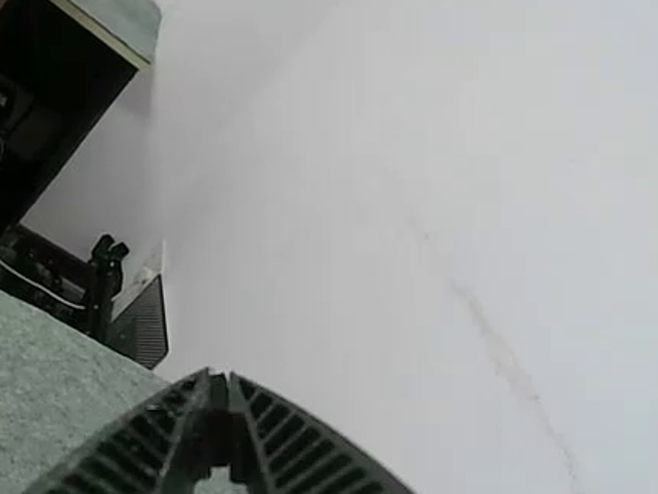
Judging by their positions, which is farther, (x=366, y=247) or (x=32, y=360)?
(x=366, y=247)

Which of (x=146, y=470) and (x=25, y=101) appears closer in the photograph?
(x=146, y=470)

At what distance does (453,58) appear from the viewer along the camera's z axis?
1122mm

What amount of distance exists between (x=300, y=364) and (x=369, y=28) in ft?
2.321

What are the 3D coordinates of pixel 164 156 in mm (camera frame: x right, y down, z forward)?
(-441, -243, 1847)

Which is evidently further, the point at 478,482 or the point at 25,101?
the point at 25,101

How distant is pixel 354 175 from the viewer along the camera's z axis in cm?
119.4

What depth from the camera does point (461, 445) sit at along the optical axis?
30.06 inches

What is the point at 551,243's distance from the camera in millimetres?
798

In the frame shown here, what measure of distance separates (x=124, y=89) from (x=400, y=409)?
4.123 ft

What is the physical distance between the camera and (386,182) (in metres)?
1.110

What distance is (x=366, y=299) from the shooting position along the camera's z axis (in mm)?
1013

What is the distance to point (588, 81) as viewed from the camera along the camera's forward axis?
0.870 metres

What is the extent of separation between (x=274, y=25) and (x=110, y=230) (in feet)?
2.349

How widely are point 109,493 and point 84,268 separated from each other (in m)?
1.895

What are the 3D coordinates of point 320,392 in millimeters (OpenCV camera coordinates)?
(-12, 209, 995)

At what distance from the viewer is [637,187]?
0.747 metres

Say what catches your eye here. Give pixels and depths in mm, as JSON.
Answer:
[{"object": "plain white wall", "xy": [527, 139], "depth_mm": 905}]
